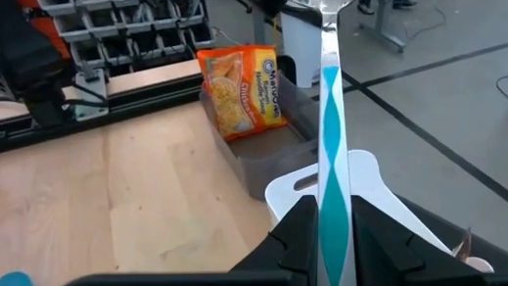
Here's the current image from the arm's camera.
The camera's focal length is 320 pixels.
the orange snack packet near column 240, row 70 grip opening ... 4.2 in
